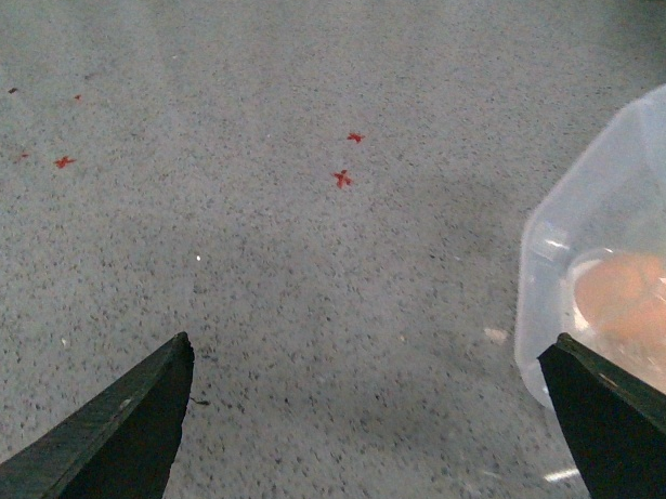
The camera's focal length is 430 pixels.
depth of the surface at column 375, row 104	36.0 cm
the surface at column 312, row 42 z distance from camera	42.7 cm
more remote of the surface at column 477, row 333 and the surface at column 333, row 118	The surface at column 333, row 118
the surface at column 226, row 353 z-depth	22.3 cm
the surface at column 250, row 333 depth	23.0 cm
